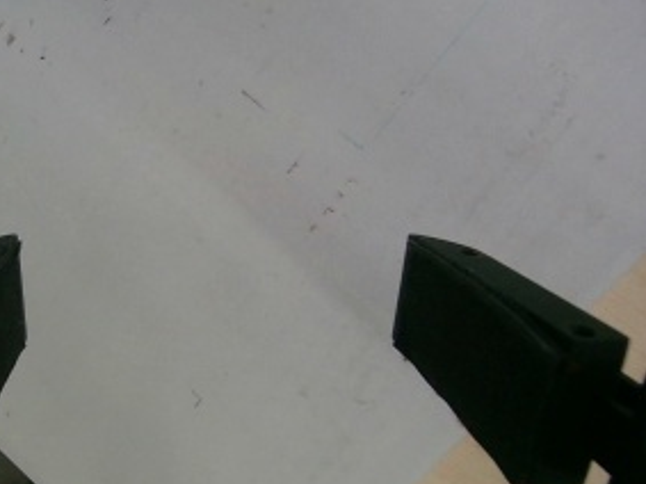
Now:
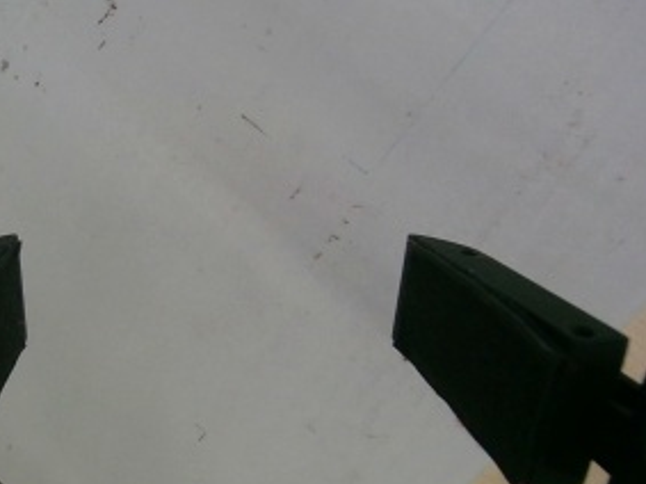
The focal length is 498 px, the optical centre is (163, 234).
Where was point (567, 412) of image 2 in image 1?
on the gripper
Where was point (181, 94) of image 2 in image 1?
[184, 70]
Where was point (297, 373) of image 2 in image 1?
[292, 341]
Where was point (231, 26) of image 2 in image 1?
[234, 4]
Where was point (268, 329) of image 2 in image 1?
[264, 299]
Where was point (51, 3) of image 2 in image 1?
out of view
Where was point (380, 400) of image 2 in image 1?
[370, 367]
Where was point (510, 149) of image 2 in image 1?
[498, 127]
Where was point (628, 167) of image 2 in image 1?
[608, 146]
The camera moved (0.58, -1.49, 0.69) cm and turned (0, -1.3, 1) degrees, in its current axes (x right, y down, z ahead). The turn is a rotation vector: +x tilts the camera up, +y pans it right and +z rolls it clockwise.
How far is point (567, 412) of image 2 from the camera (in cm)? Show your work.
Same point in image 1: it moves with the camera, so can't triangulate
Estimated depth ≈ 6.4 cm
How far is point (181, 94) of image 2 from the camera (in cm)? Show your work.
Same point in image 1: (184, 70)
Lens distortion: small
With the camera's turn undone = (184, 70) rotated by (0, 1.3, -1) degrees = (192, 69)
Parallax in y = 69 - 94 = -25 px
Pixels from centre = 69 - 234 = -165 px
Depth = (focal length * move down - pixels from centre * move ahead) / parallax = (498 * (-1.49) - (-165) * 0.69) / (-25) = (-742.02 - (-113.85)) / (-25) = -628.17 / (-25) = 25.1 cm
